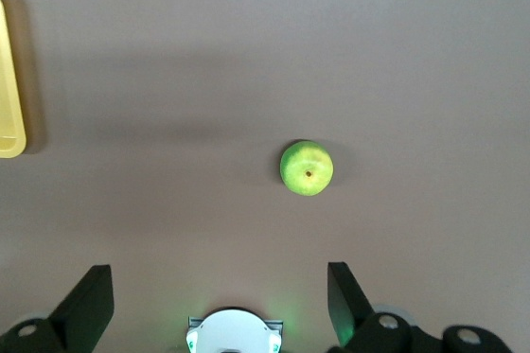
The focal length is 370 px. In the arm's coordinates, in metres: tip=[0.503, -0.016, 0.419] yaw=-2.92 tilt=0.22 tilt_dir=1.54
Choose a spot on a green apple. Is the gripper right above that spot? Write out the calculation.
Green apple: at (306, 164)
Where the gripper would land: (249, 87)
Error right in the picture ≈ 0.084 m
Error up in the picture ≈ -0.102 m
Picture right, in the arm's axes = (cos(yaw), sin(yaw)) = (cos(-2.92), sin(-2.92)) = (-0.976, -0.220)
Picture up, in the arm's axes = (-sin(yaw), cos(yaw)) = (0.220, -0.976)
Move = error right × picture right + error up × picture up = 0.084 × (-0.976, -0.220) + (-0.102) × (0.220, -0.976) = (-0.104, 0.081) m
Target = tip + move = (0.503, -0.016) + (-0.104, 0.081) = (0.399, 0.065) m
Length of the move = √((-0.104)² + 0.081²) = 0.132 m
Lined up (within 0.02 m)? 0.132 ≥ 0.02, so no
